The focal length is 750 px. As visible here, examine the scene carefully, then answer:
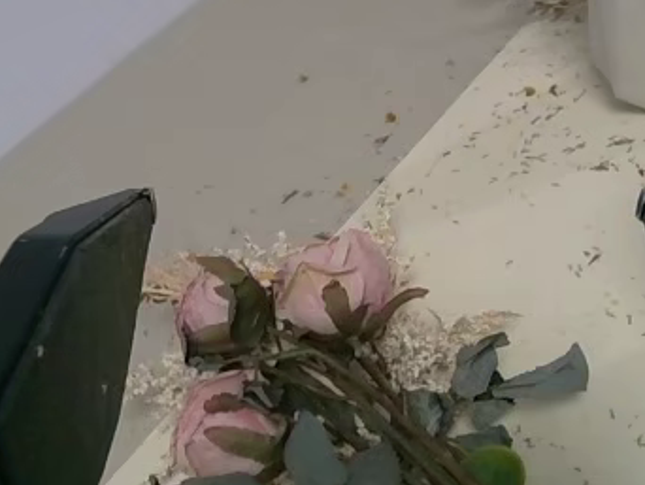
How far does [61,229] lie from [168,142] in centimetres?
44.1

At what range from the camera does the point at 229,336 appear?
25.9cm

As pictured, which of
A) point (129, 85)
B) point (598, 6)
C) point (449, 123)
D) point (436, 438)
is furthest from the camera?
point (129, 85)

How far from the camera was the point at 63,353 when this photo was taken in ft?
0.237

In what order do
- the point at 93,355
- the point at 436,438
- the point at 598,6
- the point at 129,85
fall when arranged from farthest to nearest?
1. the point at 129,85
2. the point at 598,6
3. the point at 436,438
4. the point at 93,355

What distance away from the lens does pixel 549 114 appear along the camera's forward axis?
1.216 ft

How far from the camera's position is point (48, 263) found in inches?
2.96

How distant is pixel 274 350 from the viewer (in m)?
0.262

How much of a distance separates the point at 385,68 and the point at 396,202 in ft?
0.428

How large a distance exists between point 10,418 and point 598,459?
22.1cm

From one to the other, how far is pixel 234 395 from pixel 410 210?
0.477 ft

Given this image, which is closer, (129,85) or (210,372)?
(210,372)

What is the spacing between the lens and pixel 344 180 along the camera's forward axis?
40.3 centimetres

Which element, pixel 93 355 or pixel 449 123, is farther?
pixel 449 123

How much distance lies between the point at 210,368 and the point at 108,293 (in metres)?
0.183

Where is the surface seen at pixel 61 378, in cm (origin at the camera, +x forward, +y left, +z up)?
(7.2, 2.5, -1.3)

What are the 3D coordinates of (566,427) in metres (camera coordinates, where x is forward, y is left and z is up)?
(0.257, -0.082, -0.062)

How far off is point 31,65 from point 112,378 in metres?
0.582

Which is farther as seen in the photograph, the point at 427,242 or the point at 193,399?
the point at 427,242

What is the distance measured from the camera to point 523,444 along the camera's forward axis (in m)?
0.260

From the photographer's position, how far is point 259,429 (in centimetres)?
25.1

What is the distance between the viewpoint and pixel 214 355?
262 millimetres

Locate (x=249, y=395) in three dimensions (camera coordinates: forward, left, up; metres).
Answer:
(0.257, 0.024, -0.051)
